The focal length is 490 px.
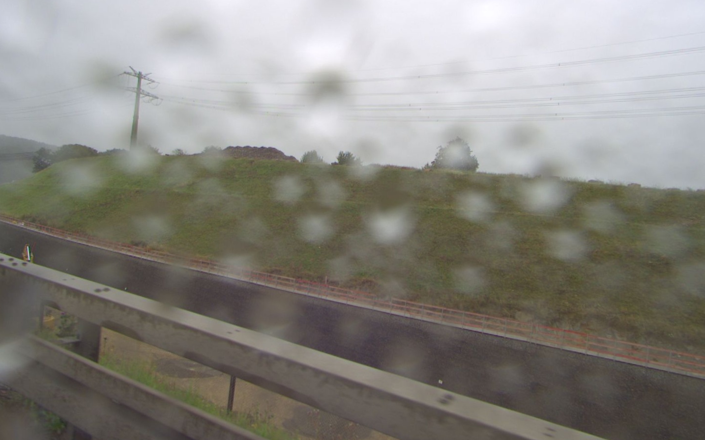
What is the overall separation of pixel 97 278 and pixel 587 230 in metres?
68.7

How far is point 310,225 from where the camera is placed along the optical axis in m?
65.0

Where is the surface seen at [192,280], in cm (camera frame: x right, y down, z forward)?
(-2024, 739, 6065)

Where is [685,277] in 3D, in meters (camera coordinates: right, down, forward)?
(27.69, 4.62, 41.30)

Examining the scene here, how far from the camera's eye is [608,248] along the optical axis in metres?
46.3

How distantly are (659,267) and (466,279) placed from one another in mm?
16263

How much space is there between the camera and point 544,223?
2055 inches

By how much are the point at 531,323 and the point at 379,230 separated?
82.2ft

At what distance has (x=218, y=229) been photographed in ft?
237

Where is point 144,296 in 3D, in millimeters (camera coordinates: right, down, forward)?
(-28711, 10137, 65877)

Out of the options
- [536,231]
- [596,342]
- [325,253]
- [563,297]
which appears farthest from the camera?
[325,253]

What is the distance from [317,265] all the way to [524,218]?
2355 centimetres

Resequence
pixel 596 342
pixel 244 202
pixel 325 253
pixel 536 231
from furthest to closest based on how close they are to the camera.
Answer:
1. pixel 244 202
2. pixel 325 253
3. pixel 536 231
4. pixel 596 342

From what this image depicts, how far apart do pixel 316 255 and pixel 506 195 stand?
25.4 meters

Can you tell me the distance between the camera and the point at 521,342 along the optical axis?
125 ft

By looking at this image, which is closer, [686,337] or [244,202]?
[686,337]

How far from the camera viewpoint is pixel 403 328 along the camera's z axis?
43610 mm

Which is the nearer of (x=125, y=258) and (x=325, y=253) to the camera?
(x=325, y=253)

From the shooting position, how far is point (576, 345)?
118ft

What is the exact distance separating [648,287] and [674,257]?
465 cm

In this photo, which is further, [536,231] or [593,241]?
[536,231]

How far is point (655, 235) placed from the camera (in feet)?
153

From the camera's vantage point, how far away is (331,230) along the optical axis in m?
62.5
